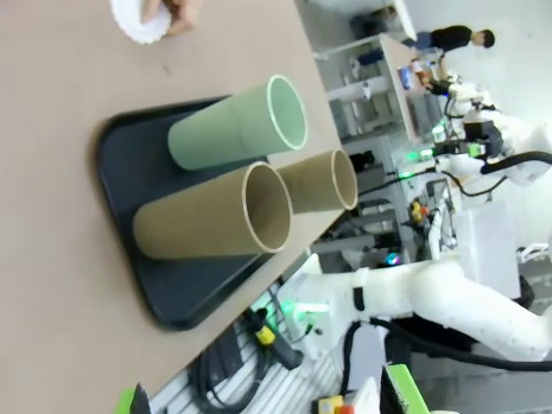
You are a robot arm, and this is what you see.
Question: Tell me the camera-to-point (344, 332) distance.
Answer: The range from the camera to point (344, 332) is 100.6 centimetres.

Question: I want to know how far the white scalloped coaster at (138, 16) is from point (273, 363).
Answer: The Euclidean distance from the white scalloped coaster at (138, 16) to point (273, 363) measures 73.4 centimetres.

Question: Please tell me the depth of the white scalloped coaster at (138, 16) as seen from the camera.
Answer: The range from the camera to the white scalloped coaster at (138, 16) is 52.2 centimetres.

